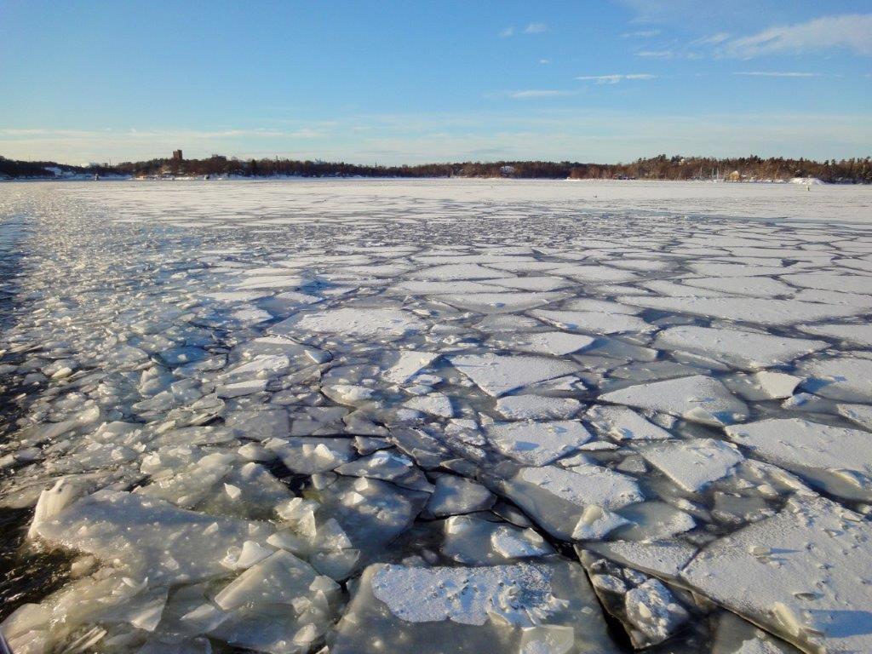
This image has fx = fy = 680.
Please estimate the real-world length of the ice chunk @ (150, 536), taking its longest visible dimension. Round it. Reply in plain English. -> Lengthwise, the ice chunk @ (150, 536) comes in at around 1.6 m.
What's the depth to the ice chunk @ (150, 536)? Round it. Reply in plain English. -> The distance between the lens and the ice chunk @ (150, 536) is 4.8 m.
